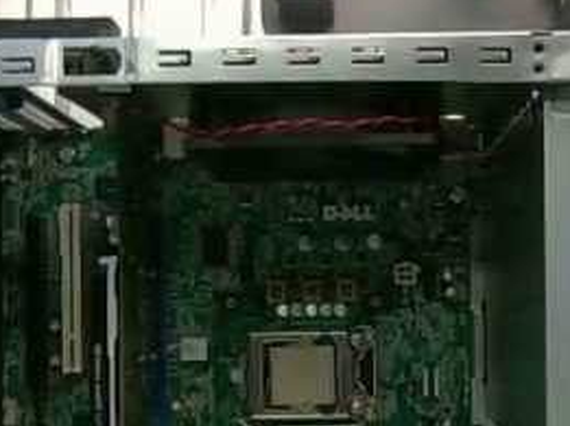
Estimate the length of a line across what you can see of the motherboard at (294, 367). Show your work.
True span ≈ 24.3 cm
Edges: (4, 366), (473, 369)
Span in pixels = √((473 - 4)² + (369 - 366)²) = 469 px
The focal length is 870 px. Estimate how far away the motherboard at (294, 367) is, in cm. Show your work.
Depth = focal length × true span / span in pixels = 870 × 24.3 / 469 = 45.1 cm
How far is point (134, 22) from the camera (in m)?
0.463
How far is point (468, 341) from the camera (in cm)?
45.3
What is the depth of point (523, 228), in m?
0.354
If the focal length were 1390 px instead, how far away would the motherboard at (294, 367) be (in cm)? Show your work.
Depth = focal length × true span / span in pixels = 1390 × 24.3 / 469 = 72.0 cm
